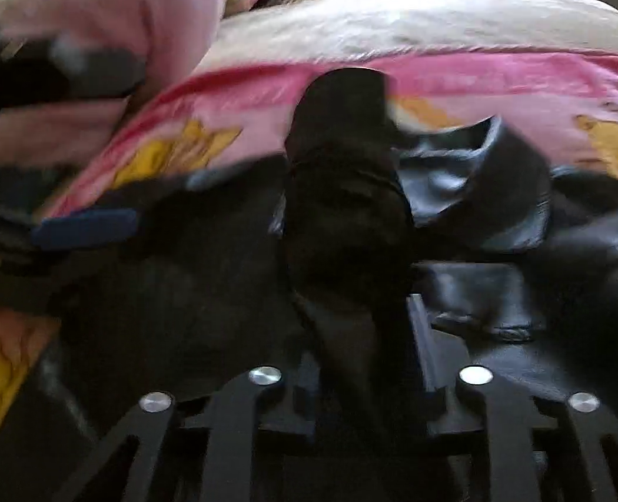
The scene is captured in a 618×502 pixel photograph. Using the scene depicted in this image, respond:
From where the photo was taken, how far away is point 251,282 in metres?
0.23

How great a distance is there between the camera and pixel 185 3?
54.7 centimetres

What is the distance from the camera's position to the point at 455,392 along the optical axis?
7.3 centimetres

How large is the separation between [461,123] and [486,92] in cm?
8.4

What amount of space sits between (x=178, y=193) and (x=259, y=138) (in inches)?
6.10

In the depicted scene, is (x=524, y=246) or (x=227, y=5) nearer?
(x=524, y=246)

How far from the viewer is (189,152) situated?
1.344 ft

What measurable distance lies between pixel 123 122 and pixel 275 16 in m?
0.86

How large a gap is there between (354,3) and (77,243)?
131.2 centimetres

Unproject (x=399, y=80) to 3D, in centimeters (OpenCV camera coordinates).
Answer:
(11.5, -22.4, 42.8)

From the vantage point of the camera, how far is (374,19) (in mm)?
800

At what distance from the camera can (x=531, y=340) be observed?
5.58 inches

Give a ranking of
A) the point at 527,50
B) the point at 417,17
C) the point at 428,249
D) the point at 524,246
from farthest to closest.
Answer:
the point at 417,17, the point at 527,50, the point at 428,249, the point at 524,246

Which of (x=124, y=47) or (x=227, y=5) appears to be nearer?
(x=124, y=47)

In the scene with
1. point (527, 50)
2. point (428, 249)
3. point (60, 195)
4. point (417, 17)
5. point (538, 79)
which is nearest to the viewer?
point (428, 249)

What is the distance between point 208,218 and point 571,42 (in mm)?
697

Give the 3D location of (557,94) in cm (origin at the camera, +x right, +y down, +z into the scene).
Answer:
(28.6, -18.1, 32.0)

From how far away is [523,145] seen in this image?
0.22 metres

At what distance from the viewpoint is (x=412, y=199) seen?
24.7 cm

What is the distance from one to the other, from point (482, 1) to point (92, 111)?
42.87 inches

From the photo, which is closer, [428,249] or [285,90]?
[428,249]

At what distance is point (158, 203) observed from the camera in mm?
283

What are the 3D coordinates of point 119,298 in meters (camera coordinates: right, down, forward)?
(-0.141, 0.037, 0.239)
